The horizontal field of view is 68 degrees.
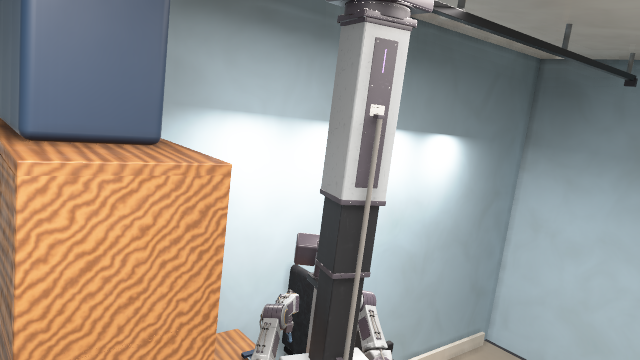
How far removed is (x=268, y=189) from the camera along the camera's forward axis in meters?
2.57

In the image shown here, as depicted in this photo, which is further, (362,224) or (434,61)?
(434,61)

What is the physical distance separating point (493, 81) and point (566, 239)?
4.759 feet

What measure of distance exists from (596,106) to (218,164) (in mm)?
3668

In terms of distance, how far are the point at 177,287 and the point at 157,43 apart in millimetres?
556

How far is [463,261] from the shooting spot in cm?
396.1

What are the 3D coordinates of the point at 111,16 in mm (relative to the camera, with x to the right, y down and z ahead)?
(-451, -354, 1027)

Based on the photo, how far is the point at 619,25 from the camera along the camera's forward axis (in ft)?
8.31

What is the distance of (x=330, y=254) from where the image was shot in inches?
56.02

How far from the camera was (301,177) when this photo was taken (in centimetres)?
270.0

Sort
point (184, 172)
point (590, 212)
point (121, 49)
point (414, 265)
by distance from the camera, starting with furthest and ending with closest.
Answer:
point (590, 212)
point (414, 265)
point (121, 49)
point (184, 172)

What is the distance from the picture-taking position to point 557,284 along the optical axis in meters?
3.98

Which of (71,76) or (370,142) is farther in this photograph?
(370,142)

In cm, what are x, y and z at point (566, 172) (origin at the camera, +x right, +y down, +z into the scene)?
(203.5, -6.2, 392.0)

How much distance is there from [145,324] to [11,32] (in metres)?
0.70

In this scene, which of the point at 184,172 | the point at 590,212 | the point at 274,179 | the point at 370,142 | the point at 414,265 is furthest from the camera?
the point at 590,212

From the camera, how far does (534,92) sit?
13.521ft

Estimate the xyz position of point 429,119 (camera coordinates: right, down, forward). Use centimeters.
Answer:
(76.3, -42.1, 330.8)

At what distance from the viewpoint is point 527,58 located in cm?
394.3

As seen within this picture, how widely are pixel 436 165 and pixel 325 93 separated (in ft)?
3.91

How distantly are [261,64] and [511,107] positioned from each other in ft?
8.01

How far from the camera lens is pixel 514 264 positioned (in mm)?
4275

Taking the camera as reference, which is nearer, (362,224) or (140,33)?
(140,33)
